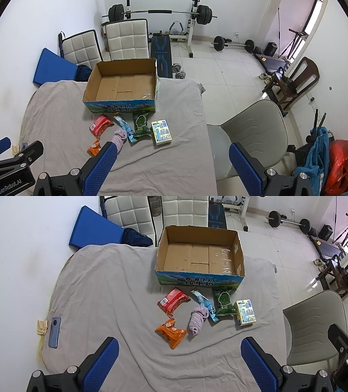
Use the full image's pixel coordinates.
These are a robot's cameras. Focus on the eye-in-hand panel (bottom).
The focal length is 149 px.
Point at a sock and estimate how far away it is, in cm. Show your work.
Pixel: (197, 319)
Edge pixels: (190, 331), (204, 306)
Apparent size = √((204 − 190)² + (331 − 306)²) = 29 px
True size ≈ 10.0 cm
Depth = focal length × true size ÷ apparent size = 149 × 10.0 ÷ 29 = 51.4 cm
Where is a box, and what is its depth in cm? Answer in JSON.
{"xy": [200, 255], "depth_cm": 67.5}
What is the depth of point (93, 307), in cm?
57.4
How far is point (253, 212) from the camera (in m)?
2.069
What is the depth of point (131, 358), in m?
0.483
